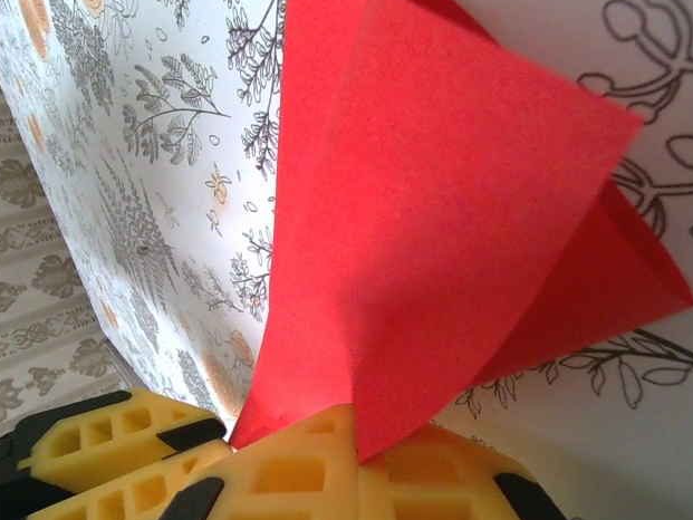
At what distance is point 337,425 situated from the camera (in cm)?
7.9

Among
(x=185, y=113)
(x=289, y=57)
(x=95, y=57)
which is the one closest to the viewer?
(x=289, y=57)

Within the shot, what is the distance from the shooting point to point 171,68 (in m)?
0.135

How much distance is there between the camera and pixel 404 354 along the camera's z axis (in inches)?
3.05

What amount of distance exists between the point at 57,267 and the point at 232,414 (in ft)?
1.863

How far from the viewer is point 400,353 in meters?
0.078

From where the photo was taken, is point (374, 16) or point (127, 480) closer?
point (374, 16)

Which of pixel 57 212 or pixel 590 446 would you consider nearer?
pixel 590 446

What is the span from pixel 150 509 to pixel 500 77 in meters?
0.165

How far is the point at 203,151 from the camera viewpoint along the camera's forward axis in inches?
5.44

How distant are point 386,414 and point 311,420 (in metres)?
0.014

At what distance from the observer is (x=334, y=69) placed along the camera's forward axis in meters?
0.078

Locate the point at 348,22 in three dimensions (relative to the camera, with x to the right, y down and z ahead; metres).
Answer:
(0.000, -0.039, 0.071)

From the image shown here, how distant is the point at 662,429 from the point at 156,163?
18.2 cm

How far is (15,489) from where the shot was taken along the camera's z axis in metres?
0.147

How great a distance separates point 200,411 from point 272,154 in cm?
11.5

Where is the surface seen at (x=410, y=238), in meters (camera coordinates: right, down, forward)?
(0.010, -0.004, 0.072)

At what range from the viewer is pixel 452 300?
0.222 ft

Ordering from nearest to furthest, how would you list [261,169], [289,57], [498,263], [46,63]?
[498,263]
[289,57]
[261,169]
[46,63]

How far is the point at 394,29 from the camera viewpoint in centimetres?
6.2

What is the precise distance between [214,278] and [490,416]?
4.84 inches

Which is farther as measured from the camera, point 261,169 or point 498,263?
point 261,169

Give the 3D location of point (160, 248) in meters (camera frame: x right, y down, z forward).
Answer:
(-0.095, -0.006, 0.222)
